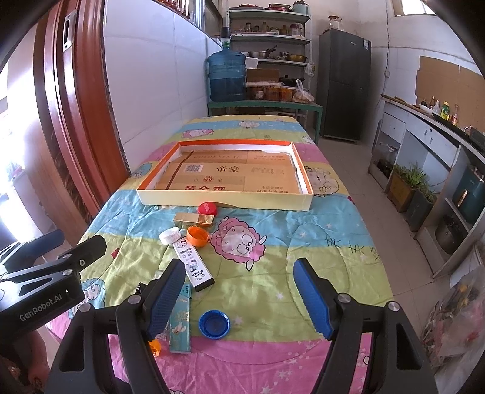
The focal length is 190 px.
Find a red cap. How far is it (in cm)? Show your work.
Location: (207, 209)
Edge pixels: (197, 207), (217, 209)
Span in the image = √((217 − 197)² + (209 − 207)²) = 20 px
Real span ≈ 3.1 cm
Distance from the camera = focal length × real span / span in the image = 190 × 3.1 / 20 = 29.4 cm
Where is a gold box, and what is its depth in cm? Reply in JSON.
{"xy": [194, 219], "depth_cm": 26.1}
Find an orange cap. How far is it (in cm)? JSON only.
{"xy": [197, 236], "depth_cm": 23.5}
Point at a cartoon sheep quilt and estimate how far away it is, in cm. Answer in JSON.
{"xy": [273, 272], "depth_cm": 21.3}
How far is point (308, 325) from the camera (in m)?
0.160
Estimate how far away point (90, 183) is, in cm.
33.7
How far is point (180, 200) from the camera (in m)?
0.299
